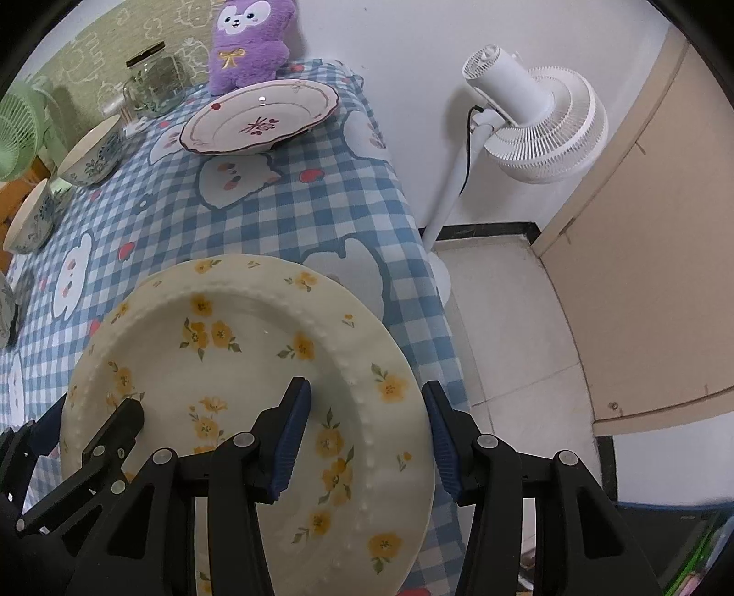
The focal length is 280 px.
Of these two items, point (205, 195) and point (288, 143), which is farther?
point (288, 143)

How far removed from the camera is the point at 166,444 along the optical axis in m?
0.12

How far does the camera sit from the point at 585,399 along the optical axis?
2.859 feet

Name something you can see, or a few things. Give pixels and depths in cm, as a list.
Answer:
- white floor fan [528,110]: 32.9 cm

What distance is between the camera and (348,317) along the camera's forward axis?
12.3 centimetres

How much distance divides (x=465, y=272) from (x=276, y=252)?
0.98 meters

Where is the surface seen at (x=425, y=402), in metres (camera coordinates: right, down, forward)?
(0.024, 0.035, 0.107)

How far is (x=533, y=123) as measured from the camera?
347 mm

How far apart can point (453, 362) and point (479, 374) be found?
33.00 inches

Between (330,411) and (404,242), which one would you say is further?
(404,242)

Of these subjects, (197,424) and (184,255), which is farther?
(184,255)

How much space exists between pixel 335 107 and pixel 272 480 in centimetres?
29.9

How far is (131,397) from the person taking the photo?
0.12 metres

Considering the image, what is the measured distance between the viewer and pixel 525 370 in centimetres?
92.0

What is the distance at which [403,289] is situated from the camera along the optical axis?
18.6 cm

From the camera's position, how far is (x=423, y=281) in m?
0.19

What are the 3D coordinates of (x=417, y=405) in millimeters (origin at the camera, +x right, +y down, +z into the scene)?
(20, 35, 104)

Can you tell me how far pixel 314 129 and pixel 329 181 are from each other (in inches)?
3.78
